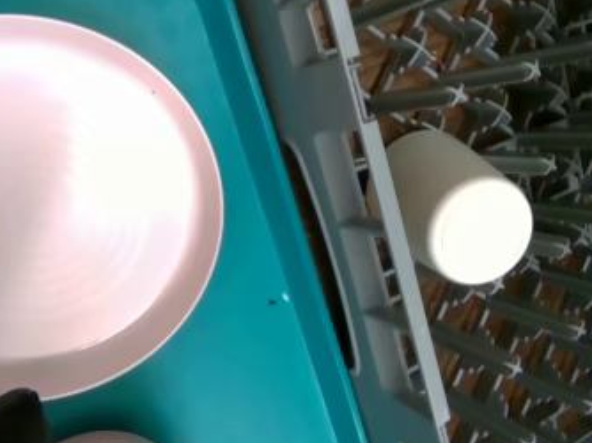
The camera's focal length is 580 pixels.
The approach depth from the fingertips to the white bowl @ (x=6, y=213) is about 18.7 cm.
Horizontally, the white bowl @ (x=6, y=213) is offset from the gripper to the left.
